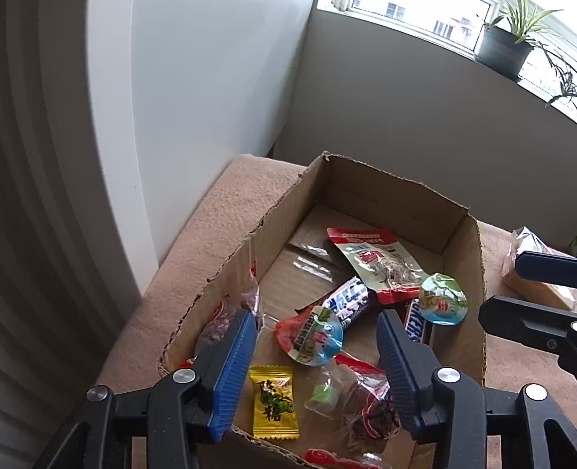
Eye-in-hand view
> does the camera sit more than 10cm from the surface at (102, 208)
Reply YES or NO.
YES.
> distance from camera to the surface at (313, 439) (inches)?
6in.
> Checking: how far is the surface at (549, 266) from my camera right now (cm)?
14cm.
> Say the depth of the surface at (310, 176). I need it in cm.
28cm.
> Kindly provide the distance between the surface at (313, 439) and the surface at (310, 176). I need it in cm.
21cm.
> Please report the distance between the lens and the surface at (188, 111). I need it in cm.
23cm.
